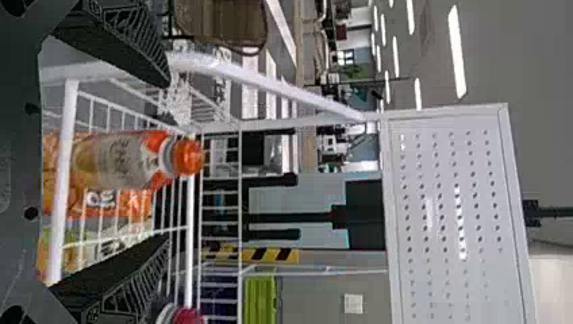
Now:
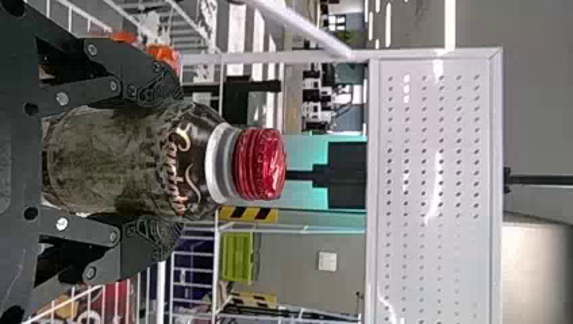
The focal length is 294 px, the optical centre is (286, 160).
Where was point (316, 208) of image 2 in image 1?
[338, 247]
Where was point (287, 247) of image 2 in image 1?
[310, 289]
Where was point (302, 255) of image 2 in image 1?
[326, 298]
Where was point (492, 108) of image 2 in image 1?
[506, 161]
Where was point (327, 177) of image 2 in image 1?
[347, 218]
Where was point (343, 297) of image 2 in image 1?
out of view
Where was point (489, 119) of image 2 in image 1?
[504, 172]
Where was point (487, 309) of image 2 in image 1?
out of view
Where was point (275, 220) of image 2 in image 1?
[296, 261]
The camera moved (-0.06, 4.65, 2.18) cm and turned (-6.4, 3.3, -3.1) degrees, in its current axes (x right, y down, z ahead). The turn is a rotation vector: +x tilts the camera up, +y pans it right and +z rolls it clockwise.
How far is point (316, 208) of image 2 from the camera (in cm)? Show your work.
Same point in image 1: (338, 247)
Lens distortion: small
With the camera's turn undone = (338, 247) rotated by (6.4, -3.3, 3.1) degrees = (316, 214)
Disparity in y = 214 − 208 = 6 px, too small to triangulate
Depth by eye ≈ 206.5 cm
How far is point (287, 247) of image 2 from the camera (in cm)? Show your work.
Same point in image 1: (310, 289)
Lens distortion: small
With the camera's turn undone = (310, 289) rotated by (6.4, -3.3, 3.1) degrees = (287, 252)
Disparity in y = 252 − 247 = 5 px, too small to triangulate
Depth by eye ≈ 210.8 cm
